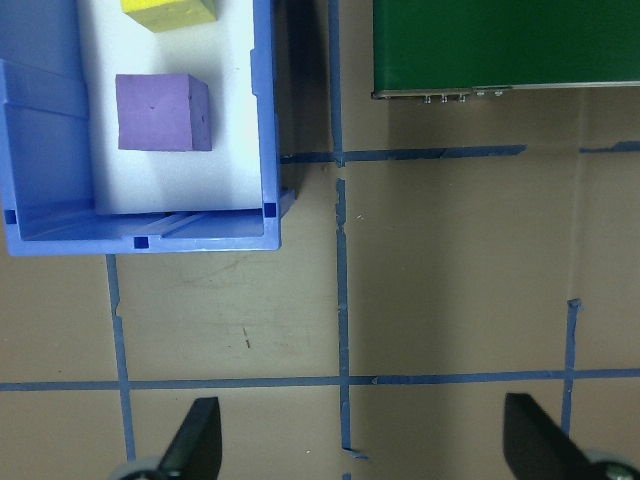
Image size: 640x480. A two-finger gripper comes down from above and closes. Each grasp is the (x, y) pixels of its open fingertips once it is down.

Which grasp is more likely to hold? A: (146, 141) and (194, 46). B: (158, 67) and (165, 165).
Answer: B

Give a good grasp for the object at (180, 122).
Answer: [[151, 167], [174, 64]]

